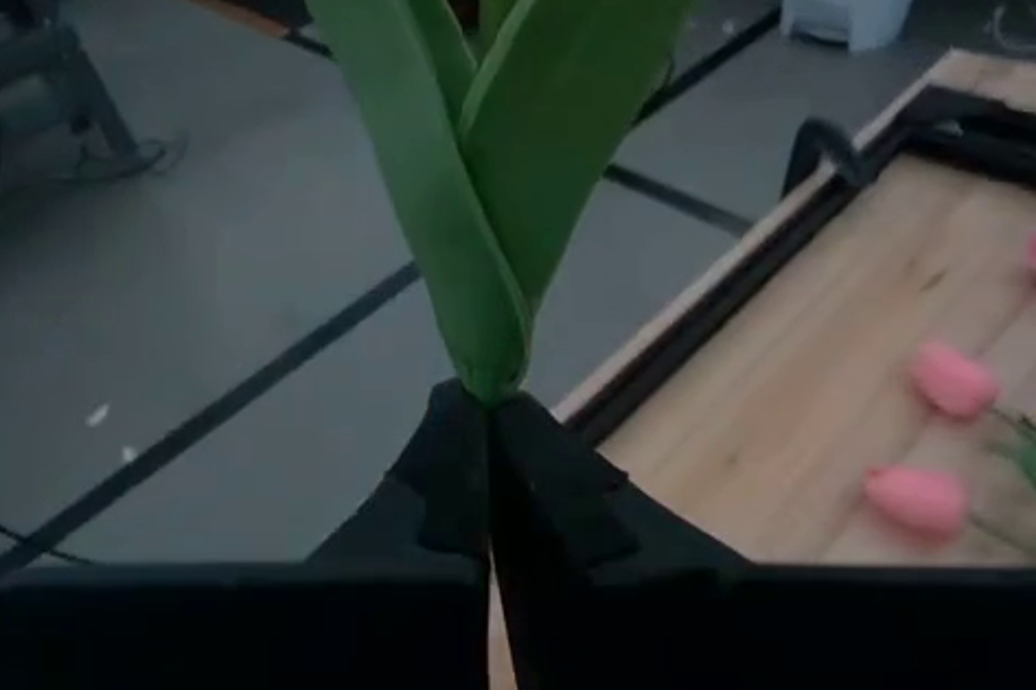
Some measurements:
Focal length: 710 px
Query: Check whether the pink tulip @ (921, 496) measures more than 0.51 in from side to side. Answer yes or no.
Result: Yes.
